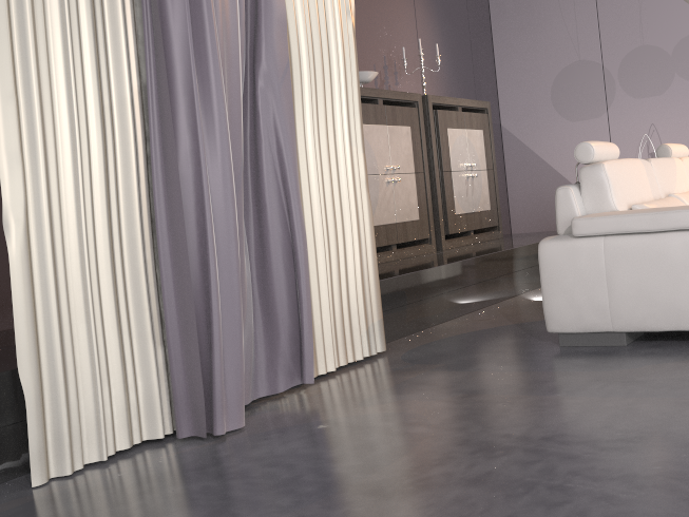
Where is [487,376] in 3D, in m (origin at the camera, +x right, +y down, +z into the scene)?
(0.53, 0.43, 3.44)

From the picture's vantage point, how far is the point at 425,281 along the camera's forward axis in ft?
15.9

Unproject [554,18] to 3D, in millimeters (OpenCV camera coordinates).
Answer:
(1847, -2111, 7991)

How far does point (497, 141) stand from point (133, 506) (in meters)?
6.45

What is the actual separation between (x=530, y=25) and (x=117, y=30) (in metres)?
5.88

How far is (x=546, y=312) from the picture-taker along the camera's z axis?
153 inches

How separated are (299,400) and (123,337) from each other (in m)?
0.74

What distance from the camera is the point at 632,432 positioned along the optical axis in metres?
2.48

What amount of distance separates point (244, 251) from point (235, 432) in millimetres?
591

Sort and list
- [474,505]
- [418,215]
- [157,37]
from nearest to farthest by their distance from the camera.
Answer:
[474,505] < [157,37] < [418,215]

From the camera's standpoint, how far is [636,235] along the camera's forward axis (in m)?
3.65

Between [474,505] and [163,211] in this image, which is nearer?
[474,505]

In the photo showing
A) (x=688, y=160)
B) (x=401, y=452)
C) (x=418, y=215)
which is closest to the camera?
(x=401, y=452)

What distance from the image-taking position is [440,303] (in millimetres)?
4984

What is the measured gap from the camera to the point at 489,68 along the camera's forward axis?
823 centimetres

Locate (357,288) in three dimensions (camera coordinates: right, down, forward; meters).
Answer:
(0.06, 0.13, 4.03)

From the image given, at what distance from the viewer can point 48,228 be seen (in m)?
2.66

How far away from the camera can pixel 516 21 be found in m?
8.18

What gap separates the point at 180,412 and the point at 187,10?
124cm

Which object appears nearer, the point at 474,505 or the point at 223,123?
the point at 474,505

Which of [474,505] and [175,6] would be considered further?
[175,6]

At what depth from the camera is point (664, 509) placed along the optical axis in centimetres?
190

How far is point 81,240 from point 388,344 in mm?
2003
